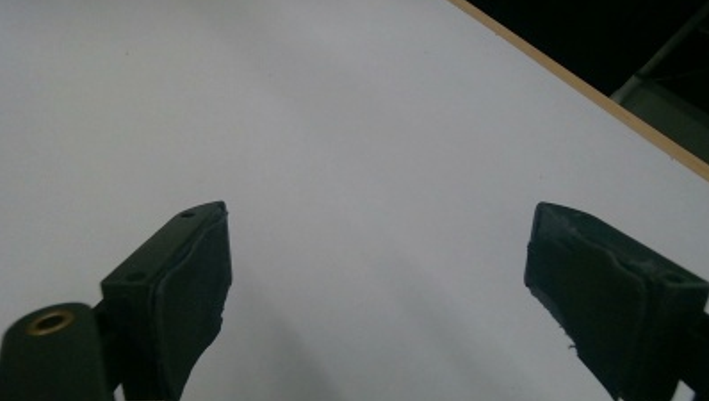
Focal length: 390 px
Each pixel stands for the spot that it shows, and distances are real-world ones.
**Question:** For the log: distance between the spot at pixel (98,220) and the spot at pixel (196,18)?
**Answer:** 0.173 m

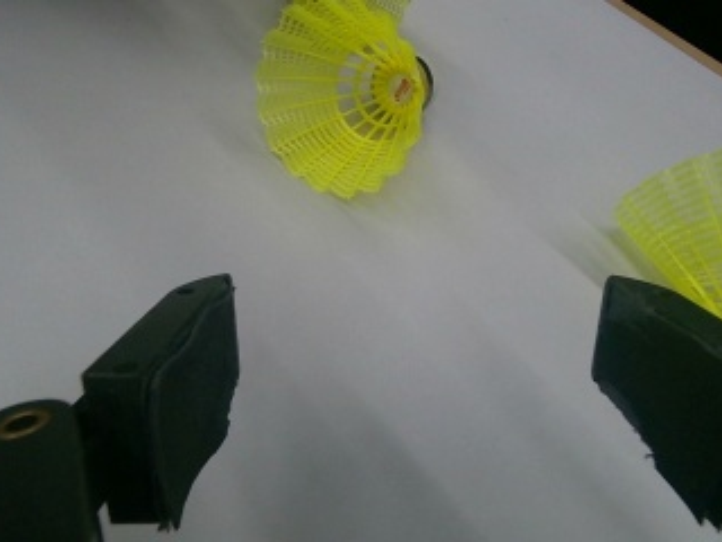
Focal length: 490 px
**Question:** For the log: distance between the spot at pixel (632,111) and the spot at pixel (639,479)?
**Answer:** 0.220 m

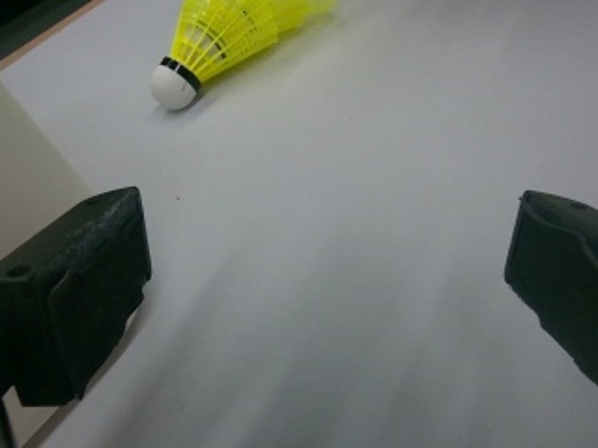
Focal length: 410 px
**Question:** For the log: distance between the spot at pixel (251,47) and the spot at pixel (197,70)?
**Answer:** 0.040 m

